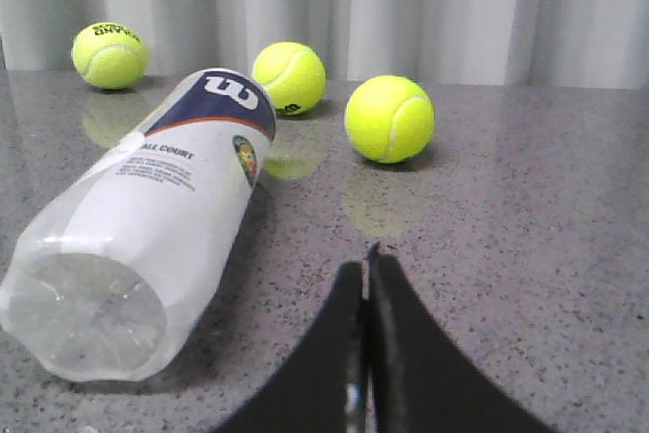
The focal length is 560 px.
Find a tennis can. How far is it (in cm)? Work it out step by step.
Position in the image: (151, 229)
Opposite edges: (77, 181), (224, 270)
Size in the image = √((224 - 77)² + (270 - 181)²) = 172 px
Real size ≈ 6.7 cm
Distance = focal length · real size / size in the image = 560 · 6.7 / 172 = 21.8 cm
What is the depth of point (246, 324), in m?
0.253
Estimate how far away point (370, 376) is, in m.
0.096
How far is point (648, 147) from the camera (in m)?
0.491
